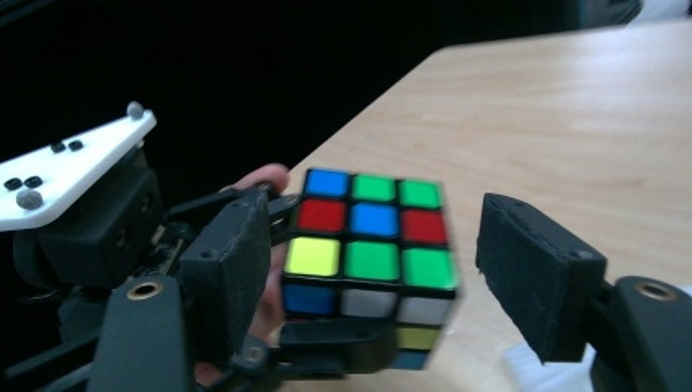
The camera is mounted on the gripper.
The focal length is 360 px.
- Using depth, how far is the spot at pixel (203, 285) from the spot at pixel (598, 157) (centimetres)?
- 30.8 cm
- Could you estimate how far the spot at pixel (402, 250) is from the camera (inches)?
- 4.6 in
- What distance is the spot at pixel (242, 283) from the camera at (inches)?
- 3.0 in
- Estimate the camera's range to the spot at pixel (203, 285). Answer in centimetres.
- 6.8 cm
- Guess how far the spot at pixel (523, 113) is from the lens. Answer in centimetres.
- 36.2 cm
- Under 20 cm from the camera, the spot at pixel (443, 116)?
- Nope
